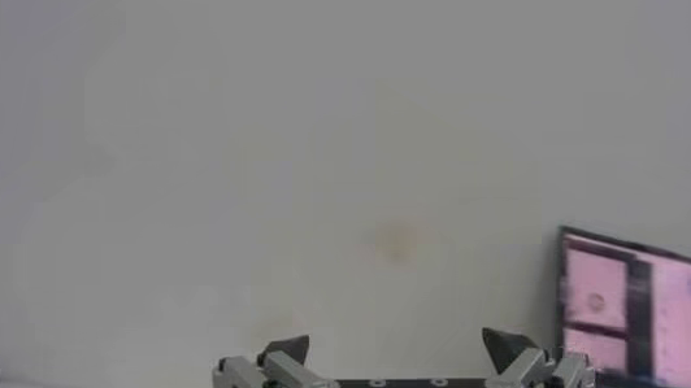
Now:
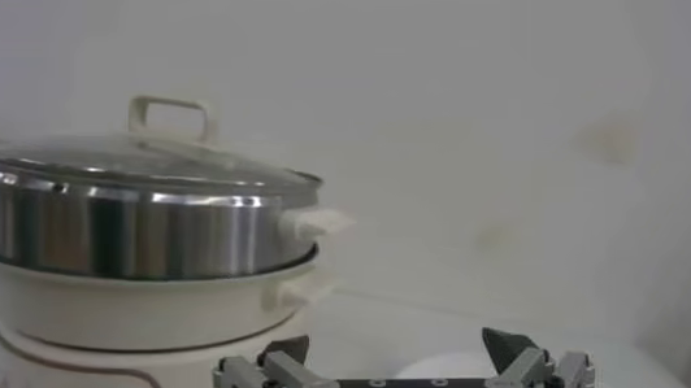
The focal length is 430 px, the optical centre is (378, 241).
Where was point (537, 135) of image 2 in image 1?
[317, 226]
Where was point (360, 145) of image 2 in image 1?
[117, 220]
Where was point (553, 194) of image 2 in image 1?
[332, 287]
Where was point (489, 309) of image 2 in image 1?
out of view
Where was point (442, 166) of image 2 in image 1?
[213, 251]
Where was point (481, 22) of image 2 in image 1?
[264, 107]
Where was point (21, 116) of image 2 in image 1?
out of view
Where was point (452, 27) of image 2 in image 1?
[233, 107]
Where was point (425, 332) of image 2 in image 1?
out of view
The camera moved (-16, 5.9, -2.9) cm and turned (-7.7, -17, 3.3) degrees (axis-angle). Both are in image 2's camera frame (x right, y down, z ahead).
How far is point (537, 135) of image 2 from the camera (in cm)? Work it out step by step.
In image 1: (317, 226)
Lens distortion: small
With the camera's turn undone = (317, 226) rotated by (7.7, 17, -3.3) degrees = (443, 167)
Disparity in x = 443 - 537 = -94 px
Pixels from centre = 443 - 378 = 65 px
Depth = (focal length * move right - pixels from centre * move ahead) / disparity = (430 * (-16) - 65 * (-2.9)) / (-94) = (-6880 - (-188.5)) / (-94) = -6691.5 / (-94) = 71.2 cm
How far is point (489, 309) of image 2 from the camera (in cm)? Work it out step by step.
In image 1: out of view, so can't triangulate
Depth: about 75.5 cm
